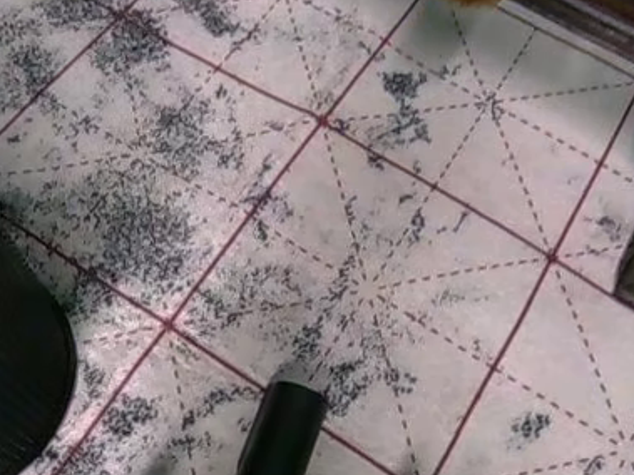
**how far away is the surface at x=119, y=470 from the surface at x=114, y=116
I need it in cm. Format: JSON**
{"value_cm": 13.4}

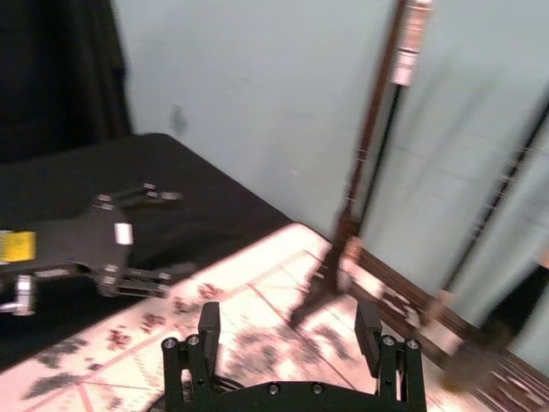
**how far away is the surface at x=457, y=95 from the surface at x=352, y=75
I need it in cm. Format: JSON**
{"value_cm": 12.4}

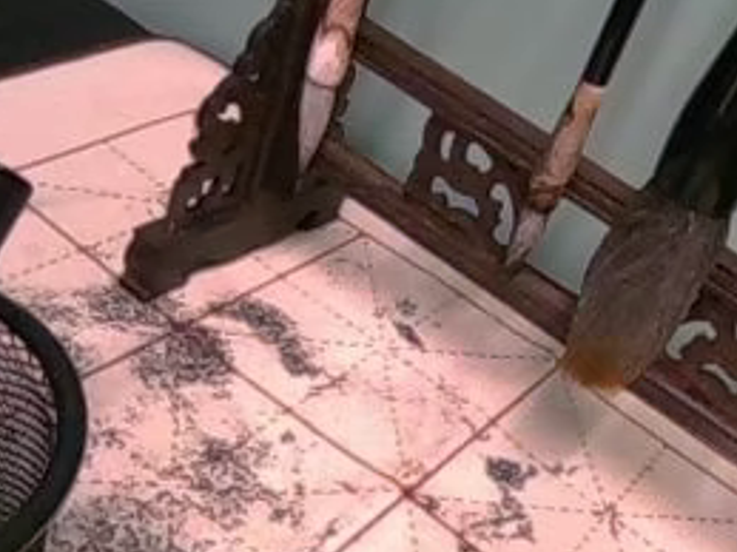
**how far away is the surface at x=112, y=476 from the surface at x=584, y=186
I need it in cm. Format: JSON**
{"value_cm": 16.0}

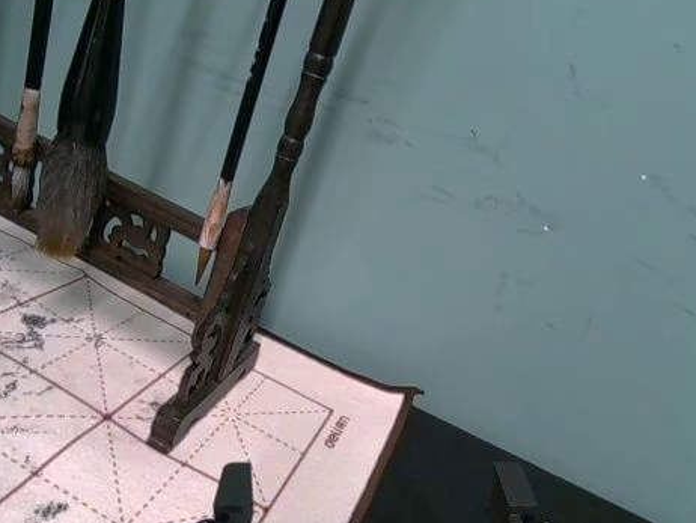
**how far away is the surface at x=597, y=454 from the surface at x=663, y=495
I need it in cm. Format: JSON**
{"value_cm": 5.4}

